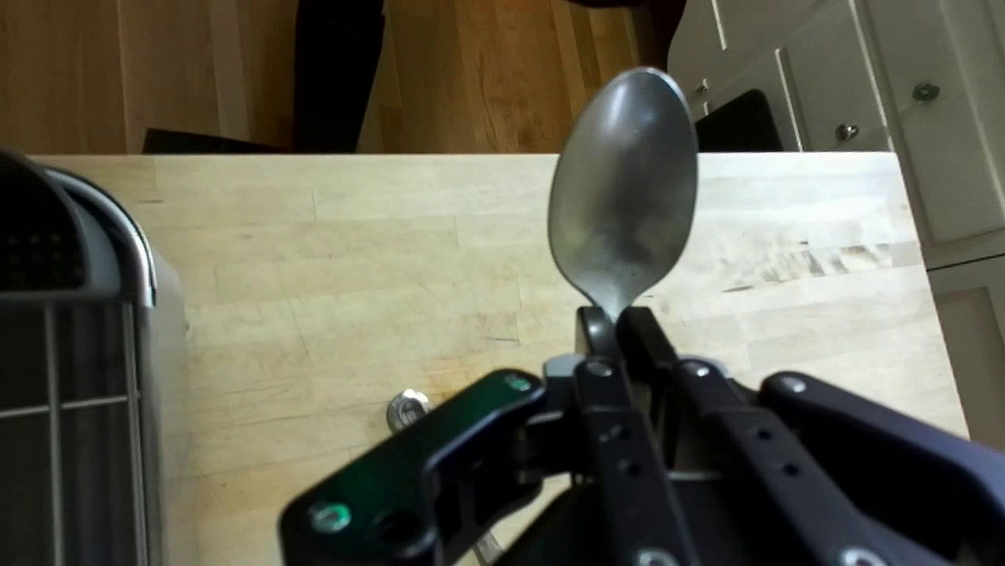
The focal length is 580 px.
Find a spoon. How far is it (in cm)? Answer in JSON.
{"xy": [623, 181], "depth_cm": 17.0}
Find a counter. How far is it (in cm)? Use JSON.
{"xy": [330, 314], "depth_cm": 35.7}
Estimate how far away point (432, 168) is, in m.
0.397
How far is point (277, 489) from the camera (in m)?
0.329
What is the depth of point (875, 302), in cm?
52.5
